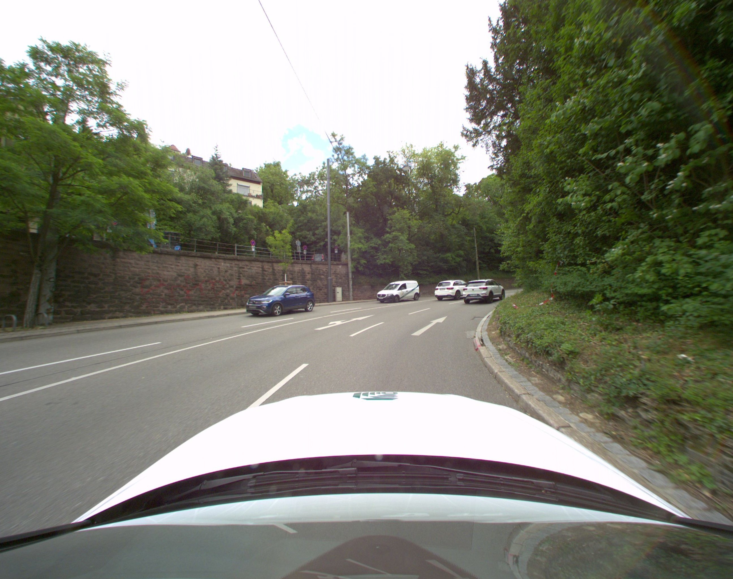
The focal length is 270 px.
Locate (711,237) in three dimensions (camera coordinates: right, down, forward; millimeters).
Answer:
(4358, -640, 3519)

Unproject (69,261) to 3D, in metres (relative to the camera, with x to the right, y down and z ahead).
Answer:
(-13.28, -1.14, 12.04)

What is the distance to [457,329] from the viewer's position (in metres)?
9.36

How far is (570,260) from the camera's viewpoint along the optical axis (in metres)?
5.67

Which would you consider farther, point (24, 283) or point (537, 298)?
point (24, 283)

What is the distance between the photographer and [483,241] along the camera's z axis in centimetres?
4059

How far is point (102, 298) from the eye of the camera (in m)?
12.9

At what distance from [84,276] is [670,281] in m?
19.1

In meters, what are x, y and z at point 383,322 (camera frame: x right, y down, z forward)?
(0.50, 1.41, 11.34)

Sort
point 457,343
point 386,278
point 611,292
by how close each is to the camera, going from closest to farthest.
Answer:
point 611,292, point 457,343, point 386,278

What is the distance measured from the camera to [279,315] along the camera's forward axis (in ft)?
46.4

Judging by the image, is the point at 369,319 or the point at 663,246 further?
the point at 369,319

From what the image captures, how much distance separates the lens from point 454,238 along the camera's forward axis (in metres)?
36.5

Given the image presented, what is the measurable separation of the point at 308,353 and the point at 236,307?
15030mm

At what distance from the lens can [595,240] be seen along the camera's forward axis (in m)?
5.41

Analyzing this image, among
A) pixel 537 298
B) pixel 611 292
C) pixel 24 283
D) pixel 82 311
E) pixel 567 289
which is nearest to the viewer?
pixel 611 292

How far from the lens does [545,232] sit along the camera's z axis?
6.58 metres

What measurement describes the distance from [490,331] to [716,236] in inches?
201

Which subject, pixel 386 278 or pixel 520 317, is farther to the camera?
pixel 386 278

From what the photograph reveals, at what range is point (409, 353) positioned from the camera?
6311 mm

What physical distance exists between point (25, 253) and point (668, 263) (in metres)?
18.8

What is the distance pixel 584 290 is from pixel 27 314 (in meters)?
18.0

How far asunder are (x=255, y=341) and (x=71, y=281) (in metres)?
10.8
